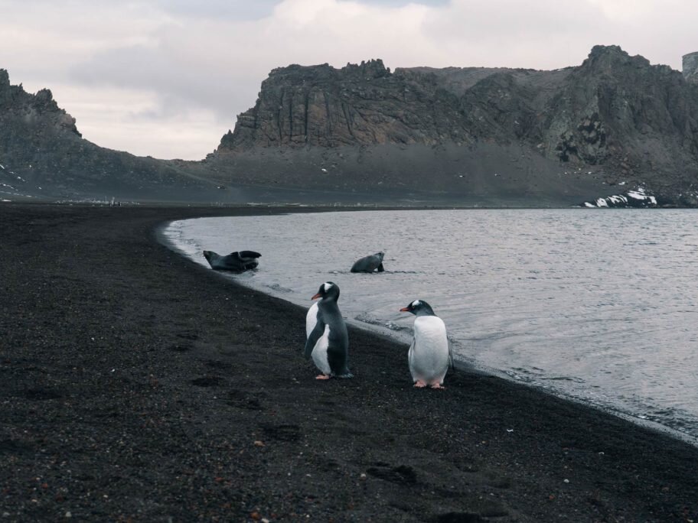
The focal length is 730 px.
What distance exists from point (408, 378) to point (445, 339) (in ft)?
3.21

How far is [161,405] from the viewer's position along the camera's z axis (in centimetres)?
853

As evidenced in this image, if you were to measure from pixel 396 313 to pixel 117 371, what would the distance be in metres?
11.1

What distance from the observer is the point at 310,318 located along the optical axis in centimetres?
1224

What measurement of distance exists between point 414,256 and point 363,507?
3810cm

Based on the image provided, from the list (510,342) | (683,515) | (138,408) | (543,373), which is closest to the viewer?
(683,515)

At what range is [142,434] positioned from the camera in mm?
7467

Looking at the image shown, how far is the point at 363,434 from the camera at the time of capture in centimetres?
838

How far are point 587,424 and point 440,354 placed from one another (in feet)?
7.79

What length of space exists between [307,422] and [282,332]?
6.29m

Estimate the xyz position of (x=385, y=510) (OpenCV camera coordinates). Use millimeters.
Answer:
(313, 2148, 6324)

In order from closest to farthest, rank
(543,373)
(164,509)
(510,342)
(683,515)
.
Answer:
(164,509) < (683,515) < (543,373) < (510,342)

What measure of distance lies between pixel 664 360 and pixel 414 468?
9930 millimetres

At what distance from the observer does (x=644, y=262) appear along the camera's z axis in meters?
46.1

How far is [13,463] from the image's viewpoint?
6.30 metres

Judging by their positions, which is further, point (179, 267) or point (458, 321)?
point (179, 267)

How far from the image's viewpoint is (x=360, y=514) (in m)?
6.18

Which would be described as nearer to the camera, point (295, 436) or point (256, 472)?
point (256, 472)

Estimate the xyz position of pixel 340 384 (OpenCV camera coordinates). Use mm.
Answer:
(-118, 1820, 10788)

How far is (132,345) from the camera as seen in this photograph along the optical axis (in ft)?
38.4

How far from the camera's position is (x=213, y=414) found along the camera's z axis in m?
8.48

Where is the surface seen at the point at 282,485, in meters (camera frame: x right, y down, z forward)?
(-0.60, 2.02, 6.62)

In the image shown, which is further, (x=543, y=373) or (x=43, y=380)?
(x=543, y=373)
